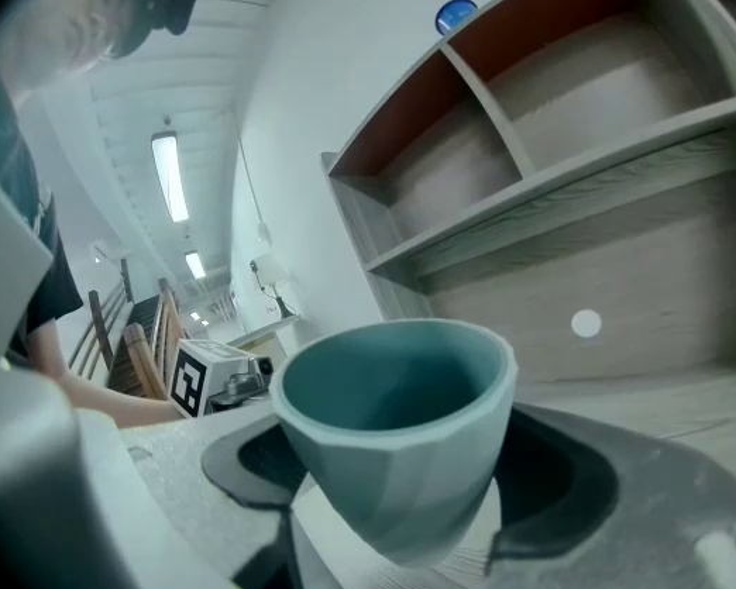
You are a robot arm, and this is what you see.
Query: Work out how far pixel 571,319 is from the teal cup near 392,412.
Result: approximately 34.8 cm
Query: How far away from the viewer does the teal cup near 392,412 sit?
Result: approximately 11.2 cm
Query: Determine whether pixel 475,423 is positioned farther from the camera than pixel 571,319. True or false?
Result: false
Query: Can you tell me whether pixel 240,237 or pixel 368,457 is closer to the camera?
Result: pixel 368,457
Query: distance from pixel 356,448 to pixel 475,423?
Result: approximately 3.3 cm
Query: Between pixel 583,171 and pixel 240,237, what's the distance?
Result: approximately 256.6 cm
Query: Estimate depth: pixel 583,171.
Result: approximately 13.6 cm
